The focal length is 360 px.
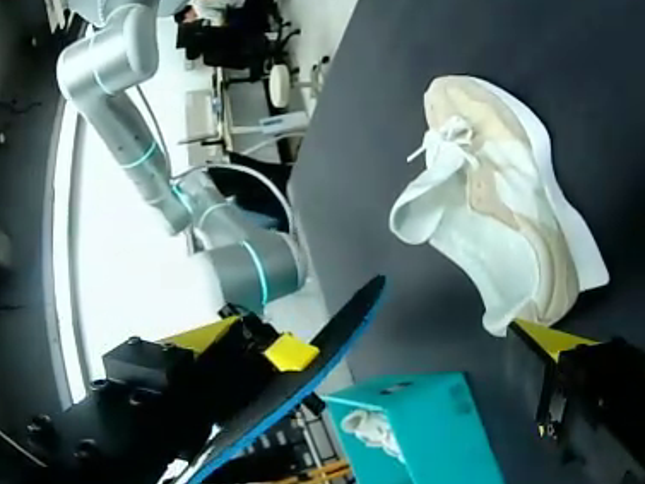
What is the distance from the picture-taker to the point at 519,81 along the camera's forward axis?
0.985 feet

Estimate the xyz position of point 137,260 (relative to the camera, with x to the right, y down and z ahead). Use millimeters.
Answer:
(-1739, 228, 3090)

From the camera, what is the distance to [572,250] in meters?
0.255

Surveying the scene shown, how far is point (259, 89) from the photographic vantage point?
372.5cm

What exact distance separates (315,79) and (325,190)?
7.204ft

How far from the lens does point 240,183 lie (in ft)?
7.243

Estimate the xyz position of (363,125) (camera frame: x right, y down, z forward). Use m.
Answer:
(0.073, -0.213, 0.638)

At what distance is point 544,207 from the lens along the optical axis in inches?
10.13

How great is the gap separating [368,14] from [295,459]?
9.051 feet

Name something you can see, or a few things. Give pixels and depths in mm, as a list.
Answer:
- white shoe (365, 430): 638 mm

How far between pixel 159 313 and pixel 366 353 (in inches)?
106.50

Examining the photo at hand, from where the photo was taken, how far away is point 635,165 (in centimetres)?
20.7

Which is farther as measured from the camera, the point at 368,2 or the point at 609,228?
the point at 368,2

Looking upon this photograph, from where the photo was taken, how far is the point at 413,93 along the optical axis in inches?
18.75

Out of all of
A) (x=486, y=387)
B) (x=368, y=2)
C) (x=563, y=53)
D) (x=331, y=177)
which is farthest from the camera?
(x=331, y=177)

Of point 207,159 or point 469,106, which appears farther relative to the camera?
point 207,159

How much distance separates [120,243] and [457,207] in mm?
3454

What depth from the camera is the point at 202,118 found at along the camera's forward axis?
12.108 feet
